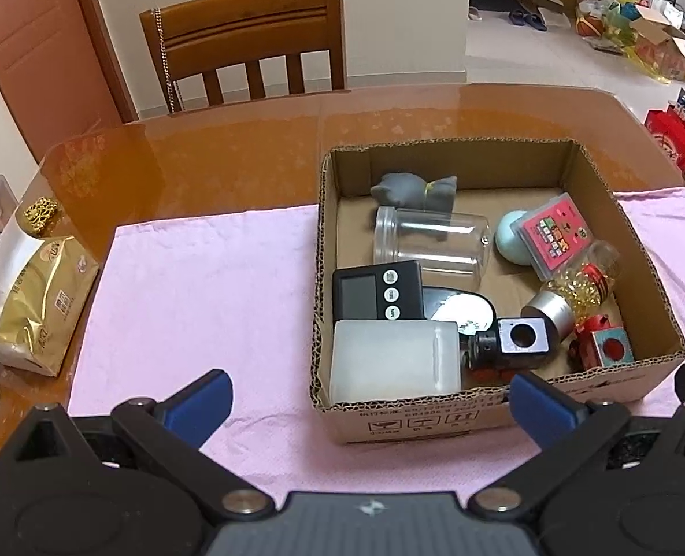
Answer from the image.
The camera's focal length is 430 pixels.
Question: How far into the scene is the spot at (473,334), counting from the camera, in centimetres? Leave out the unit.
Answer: 28.6

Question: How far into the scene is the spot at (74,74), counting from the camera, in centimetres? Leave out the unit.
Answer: 153.7

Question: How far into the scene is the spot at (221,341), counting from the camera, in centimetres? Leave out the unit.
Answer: 35.7

